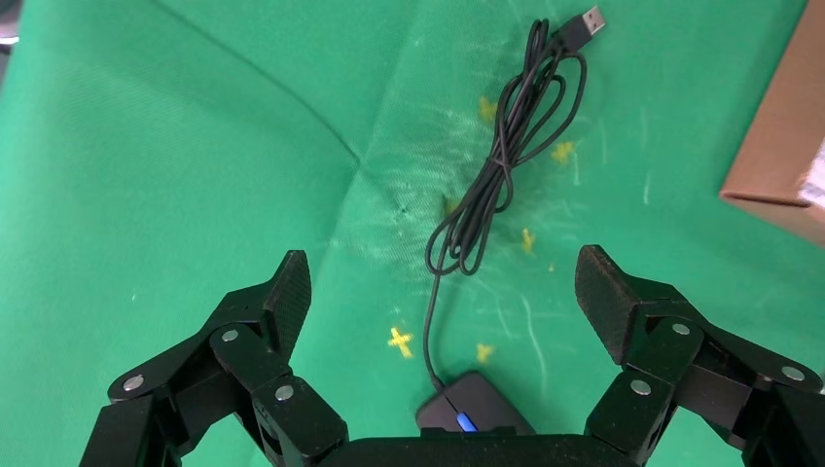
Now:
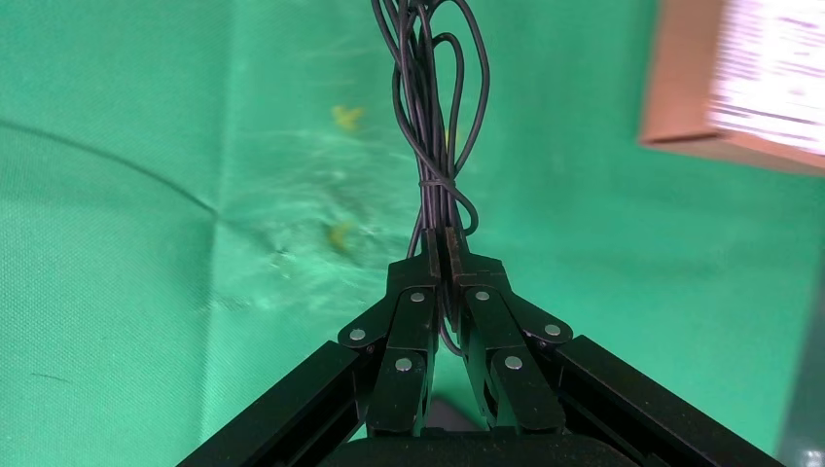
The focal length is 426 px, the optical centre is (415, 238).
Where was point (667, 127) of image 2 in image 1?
[751, 186]
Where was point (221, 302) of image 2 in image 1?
[341, 241]
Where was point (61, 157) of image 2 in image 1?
[252, 82]
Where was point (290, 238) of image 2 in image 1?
[413, 201]
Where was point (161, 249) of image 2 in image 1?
[306, 182]
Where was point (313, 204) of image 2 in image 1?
[441, 177]
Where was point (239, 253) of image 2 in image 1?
[368, 203]
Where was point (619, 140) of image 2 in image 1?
[703, 187]
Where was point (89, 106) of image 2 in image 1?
[287, 44]
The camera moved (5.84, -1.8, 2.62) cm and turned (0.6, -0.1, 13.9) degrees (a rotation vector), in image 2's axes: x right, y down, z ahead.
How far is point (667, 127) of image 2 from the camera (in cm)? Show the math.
Match in image 1: (751, 186)
Lens distortion: small
Corrected for the turn = (751, 186) rotated by (-0.6, 0.1, -13.9) degrees = (730, 111)
Disparity in x = 730 − 667 = 63 px
Pixels from centre = 730 − 415 = 315 px
Depth = (focal length × move right − pixels from centre × move ahead) / disparity = (426 × 5.84 − 315 × 2.62) / 63 = (2487.84 − 825.3) / 63 = 1662.54 / 63 = 26.4 cm
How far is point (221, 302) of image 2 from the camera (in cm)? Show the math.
Match in image 1: (341, 241)
Lens distortion: small
Corrected for the turn = (341, 241) rotated by (-0.6, 0.1, -13.9) degrees = (345, 263)
Disparity in x = 345 − 221 = 124 px
Pixels from centre = 345 − 415 = -70 px
Depth = (focal length × move right − pixels from centre × move ahead) / disparity = (426 × 5.84 − (-70) × 2.62) / 124 = (2487.84 − (-183.4)) / 124 = 2671.24 / 124 = 21.5 cm
